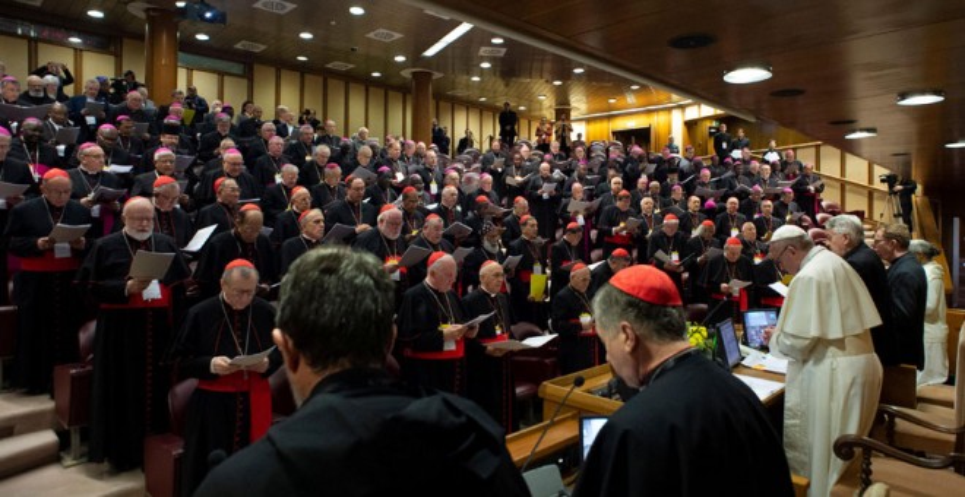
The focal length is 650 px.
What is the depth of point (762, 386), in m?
4.395
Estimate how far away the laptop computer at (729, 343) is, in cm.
497.7
